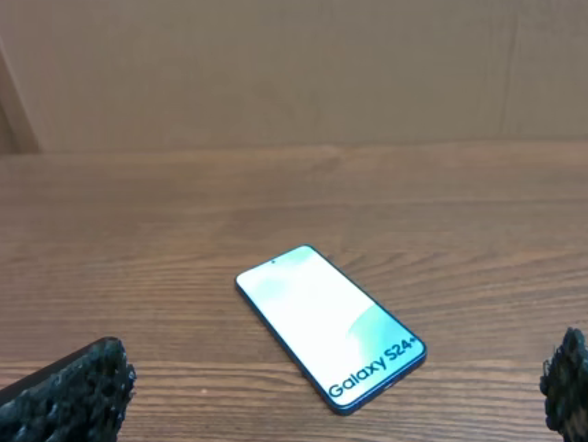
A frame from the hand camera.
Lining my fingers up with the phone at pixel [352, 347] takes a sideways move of 4 mm to the right.
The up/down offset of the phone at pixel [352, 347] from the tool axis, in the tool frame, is 146 mm down.
